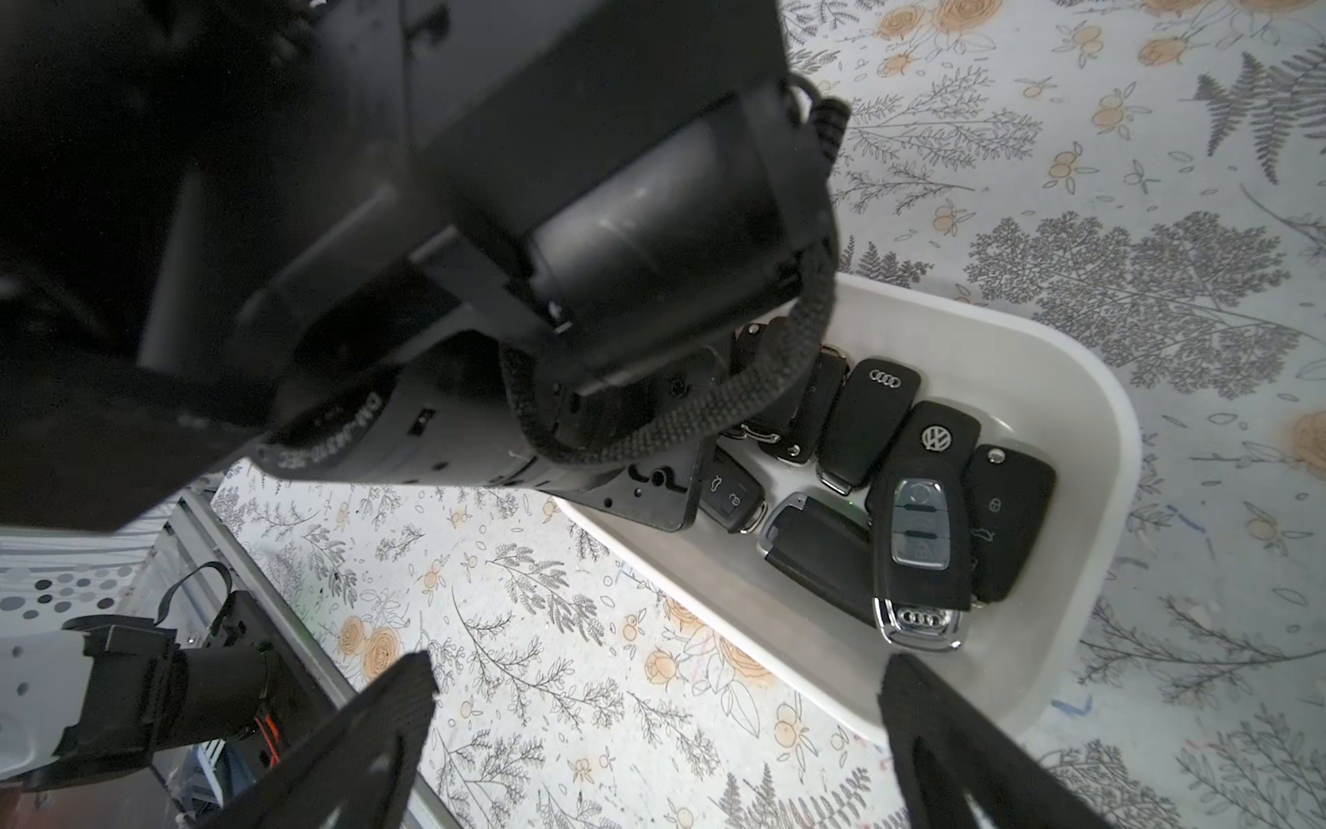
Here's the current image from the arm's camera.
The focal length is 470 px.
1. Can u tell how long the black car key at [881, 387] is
0.070 m end to end.
